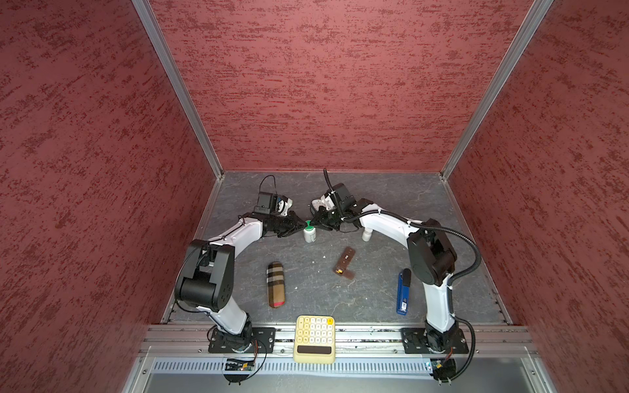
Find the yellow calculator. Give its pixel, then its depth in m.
(314, 339), 0.740 m
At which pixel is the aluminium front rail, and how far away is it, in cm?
(159, 341), 77.7 cm
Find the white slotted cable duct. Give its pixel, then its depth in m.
(160, 366), 0.723 m
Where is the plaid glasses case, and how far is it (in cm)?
(276, 270), 87.4 cm
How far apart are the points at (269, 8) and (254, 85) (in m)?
0.263
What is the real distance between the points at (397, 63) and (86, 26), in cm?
87.7
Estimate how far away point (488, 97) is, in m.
0.926
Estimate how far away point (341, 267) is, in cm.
90.6
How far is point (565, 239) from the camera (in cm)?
65.3
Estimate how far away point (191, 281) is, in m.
0.474
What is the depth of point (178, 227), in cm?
94.1
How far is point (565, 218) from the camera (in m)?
0.652
